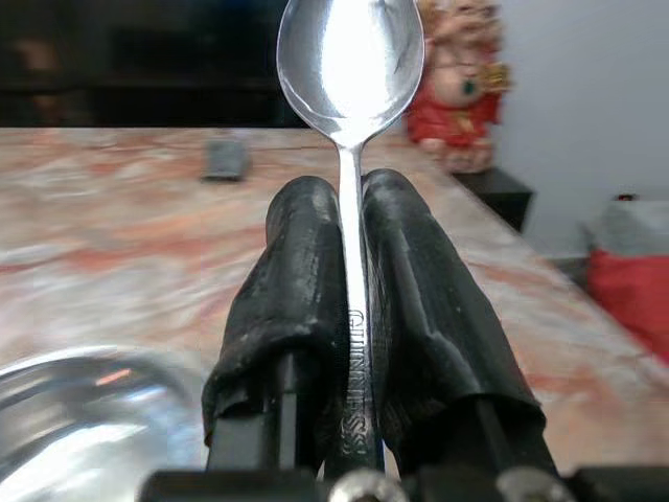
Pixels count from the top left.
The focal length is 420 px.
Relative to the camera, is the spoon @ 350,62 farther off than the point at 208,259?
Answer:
no
